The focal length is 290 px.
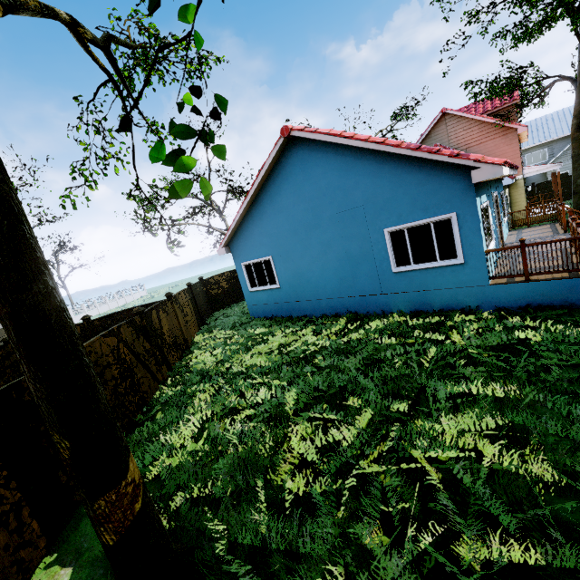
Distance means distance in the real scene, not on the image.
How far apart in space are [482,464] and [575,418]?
1.49 meters

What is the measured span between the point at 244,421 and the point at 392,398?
120 inches

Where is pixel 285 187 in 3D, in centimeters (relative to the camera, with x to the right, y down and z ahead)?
(-19, -387, 1091)

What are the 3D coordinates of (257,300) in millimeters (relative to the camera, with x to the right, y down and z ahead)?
(-1529, 495, 13781)

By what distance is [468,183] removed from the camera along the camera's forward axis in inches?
293

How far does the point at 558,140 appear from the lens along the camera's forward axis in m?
32.3

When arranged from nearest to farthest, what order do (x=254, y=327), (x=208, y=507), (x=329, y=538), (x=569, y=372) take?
(x=329, y=538) < (x=208, y=507) < (x=569, y=372) < (x=254, y=327)

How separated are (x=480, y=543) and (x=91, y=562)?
4.69 m

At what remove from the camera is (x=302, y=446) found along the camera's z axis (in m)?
4.68

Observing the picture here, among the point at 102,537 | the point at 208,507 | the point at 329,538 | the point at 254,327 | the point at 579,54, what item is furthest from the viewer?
the point at 579,54

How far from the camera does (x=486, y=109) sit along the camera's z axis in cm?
2053

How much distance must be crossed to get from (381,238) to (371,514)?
7.46m

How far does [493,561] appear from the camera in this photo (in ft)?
9.18

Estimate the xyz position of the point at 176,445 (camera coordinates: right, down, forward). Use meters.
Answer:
(-2.25, 3.08, 5.75)

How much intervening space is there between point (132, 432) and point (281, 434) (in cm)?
383

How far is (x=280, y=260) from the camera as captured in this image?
12.2 meters

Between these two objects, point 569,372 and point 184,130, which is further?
point 569,372

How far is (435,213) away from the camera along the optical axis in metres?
8.10

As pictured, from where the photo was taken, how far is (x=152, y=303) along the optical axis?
1178cm

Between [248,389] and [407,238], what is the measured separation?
20.6 ft

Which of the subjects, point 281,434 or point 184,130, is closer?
point 184,130

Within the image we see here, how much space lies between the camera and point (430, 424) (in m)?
4.35

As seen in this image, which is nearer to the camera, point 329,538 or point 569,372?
point 329,538
